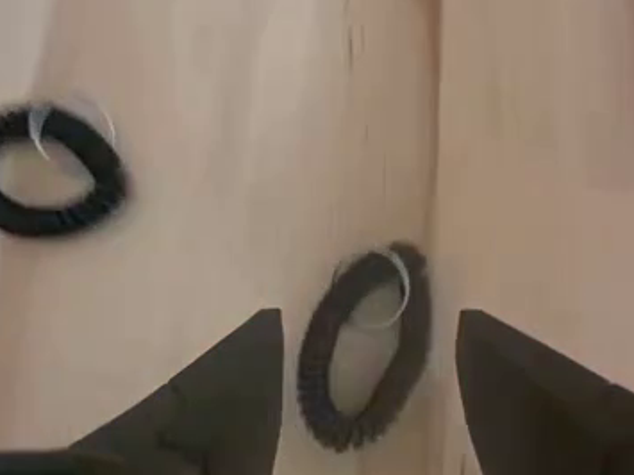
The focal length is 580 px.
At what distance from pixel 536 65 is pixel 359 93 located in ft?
0.20

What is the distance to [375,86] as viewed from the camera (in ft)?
0.65

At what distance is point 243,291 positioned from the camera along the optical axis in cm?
18.0

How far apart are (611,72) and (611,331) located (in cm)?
8.9

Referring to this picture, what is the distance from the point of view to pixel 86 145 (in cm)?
18.7

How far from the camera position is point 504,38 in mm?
201

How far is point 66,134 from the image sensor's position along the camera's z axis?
18.7cm

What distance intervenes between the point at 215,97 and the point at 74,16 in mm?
60

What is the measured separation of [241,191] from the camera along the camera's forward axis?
188 mm

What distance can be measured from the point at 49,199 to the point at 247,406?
14.4 centimetres

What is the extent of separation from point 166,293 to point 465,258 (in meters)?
0.09

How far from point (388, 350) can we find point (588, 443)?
111 millimetres

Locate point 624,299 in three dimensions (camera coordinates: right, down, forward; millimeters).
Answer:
(95, 19, 179)

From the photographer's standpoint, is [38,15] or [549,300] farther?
[38,15]

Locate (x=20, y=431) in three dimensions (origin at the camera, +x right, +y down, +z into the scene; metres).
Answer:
(-0.088, 0.057, 0.171)

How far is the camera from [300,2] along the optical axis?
0.20 metres

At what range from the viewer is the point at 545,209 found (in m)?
0.19

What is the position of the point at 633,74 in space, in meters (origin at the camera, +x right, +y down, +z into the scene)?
(0.109, -0.056, 0.197)

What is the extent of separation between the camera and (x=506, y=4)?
0.670 feet

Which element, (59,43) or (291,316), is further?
(59,43)
